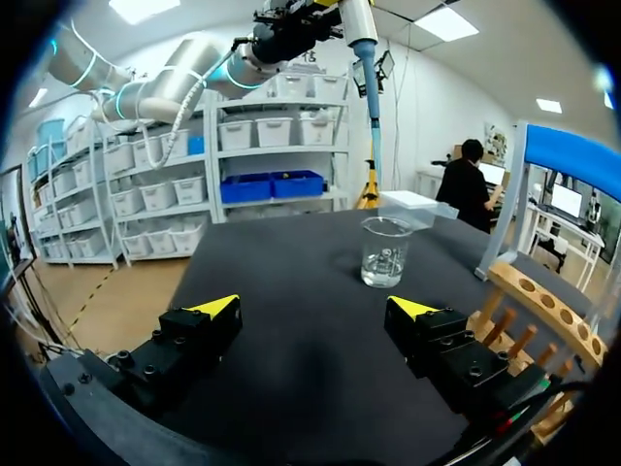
Check if the point at <334, 77> is closer to camera than the point at <336, 126>.
Options: No | Yes
Answer: Yes
If I drew a straight line from the point at <432, 164> to the point at <334, 77>, how long would it be?
Options: 1.48 metres | 0.77 metres
Answer: 1.48 metres
Determine the additional camera distance of the point at <432, 164> over the point at <236, 140>.
Options: 1.08 metres | 0.32 metres | 0.59 metres
Answer: 0.59 metres
Where along the depth axis is the point at <274, 221>, counting from the camera?
Options: 0.50 metres | 0.23 metres | 1.10 metres | 0.11 metres
Answer: 0.50 metres
Find the depth of the point at <394, 216>.
Options: 0.46 metres | 0.13 metres | 0.86 metres | 0.25 metres
Answer: 0.46 metres
What's the distance from my viewpoint to the point at <271, 212>?
Options: 1.26 metres | 0.80 metres | 1.96 metres | 0.51 metres
Answer: 1.96 metres
